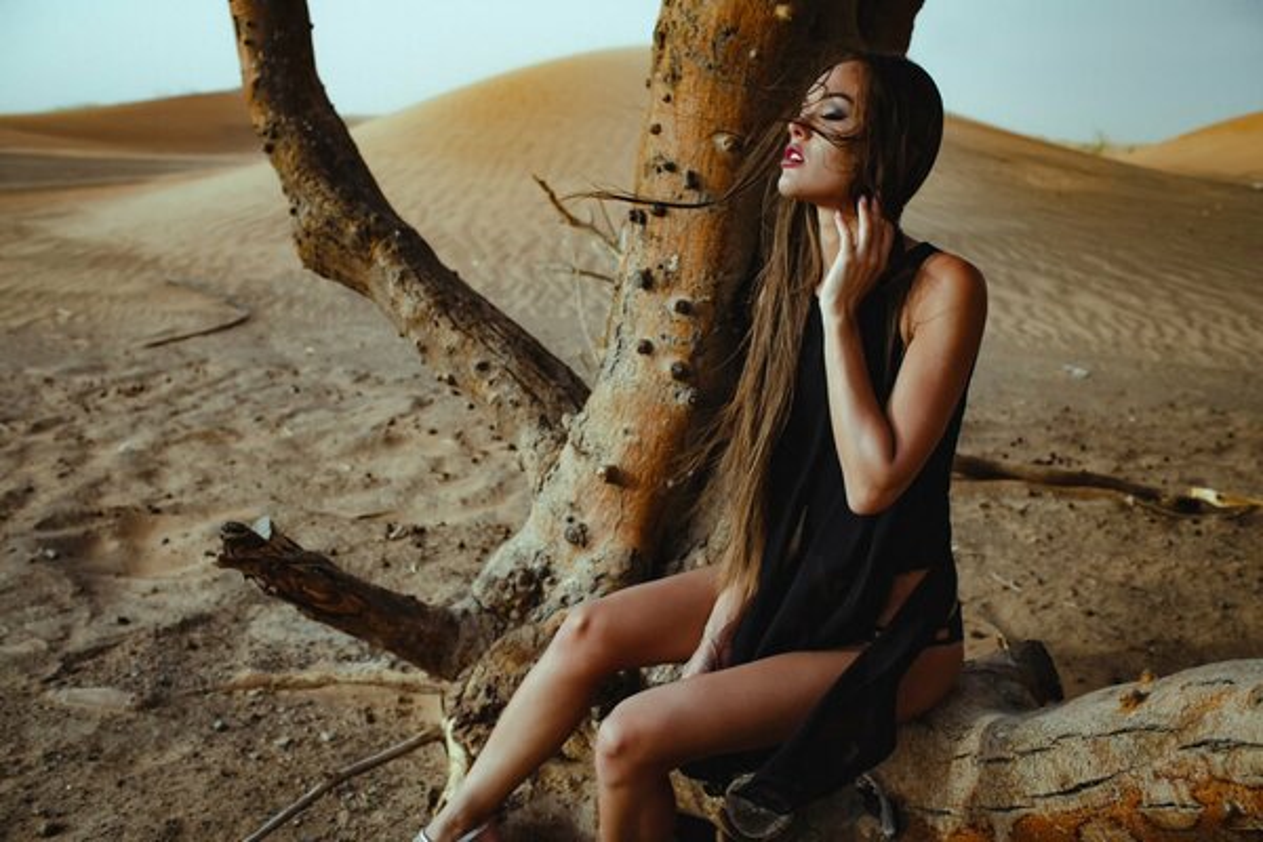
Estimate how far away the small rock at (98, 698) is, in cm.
295.3
